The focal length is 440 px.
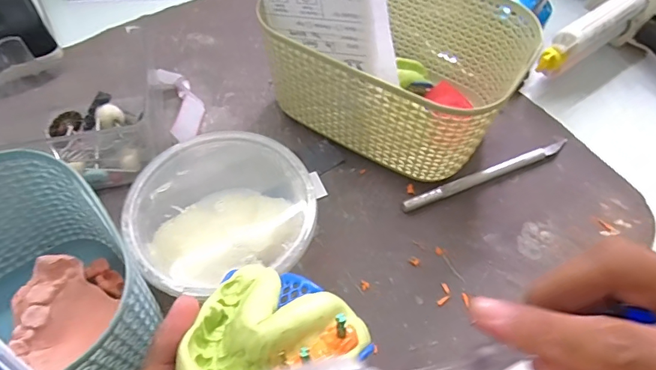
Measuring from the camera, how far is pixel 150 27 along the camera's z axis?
390mm

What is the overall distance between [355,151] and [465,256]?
0.333 feet

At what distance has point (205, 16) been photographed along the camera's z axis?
0.40 m

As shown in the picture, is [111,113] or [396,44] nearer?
[111,113]

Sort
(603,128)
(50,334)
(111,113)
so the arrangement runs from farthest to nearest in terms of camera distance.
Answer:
(603,128), (111,113), (50,334)

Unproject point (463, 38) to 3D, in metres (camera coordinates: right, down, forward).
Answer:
(0.100, -0.108, 0.321)

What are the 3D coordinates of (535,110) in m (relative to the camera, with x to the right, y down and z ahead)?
(0.164, -0.059, 0.344)

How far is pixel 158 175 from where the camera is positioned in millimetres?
253

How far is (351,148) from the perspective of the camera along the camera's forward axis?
1.005 feet

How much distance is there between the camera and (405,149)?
0.897 feet

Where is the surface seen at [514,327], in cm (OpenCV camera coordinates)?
(6.2, 4.7, 14.6)

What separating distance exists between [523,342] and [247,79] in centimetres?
28.7

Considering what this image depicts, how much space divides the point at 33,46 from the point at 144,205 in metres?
0.17

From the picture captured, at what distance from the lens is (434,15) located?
0.32 meters

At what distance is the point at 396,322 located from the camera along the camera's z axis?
250 millimetres

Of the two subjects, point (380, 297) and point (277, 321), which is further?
point (380, 297)

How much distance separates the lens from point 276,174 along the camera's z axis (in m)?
0.26

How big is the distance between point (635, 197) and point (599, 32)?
130 mm

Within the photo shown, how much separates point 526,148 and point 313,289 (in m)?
0.22

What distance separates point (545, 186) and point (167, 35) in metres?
0.33

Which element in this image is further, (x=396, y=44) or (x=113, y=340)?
(x=396, y=44)

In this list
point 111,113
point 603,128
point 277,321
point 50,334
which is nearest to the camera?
point 277,321

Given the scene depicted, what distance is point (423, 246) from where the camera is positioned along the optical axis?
10.86 inches
